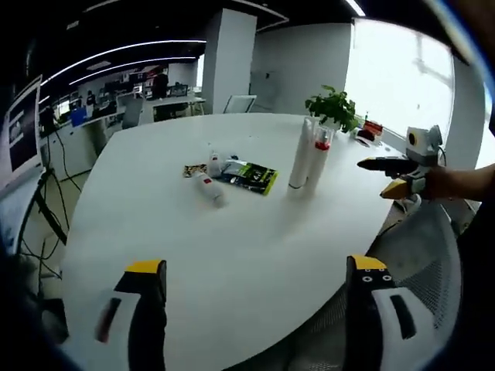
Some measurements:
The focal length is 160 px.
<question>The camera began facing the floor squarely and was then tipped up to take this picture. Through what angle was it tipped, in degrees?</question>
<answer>55 degrees.</answer>
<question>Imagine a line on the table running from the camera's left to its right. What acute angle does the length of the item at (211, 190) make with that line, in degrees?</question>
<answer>45 degrees.</answer>
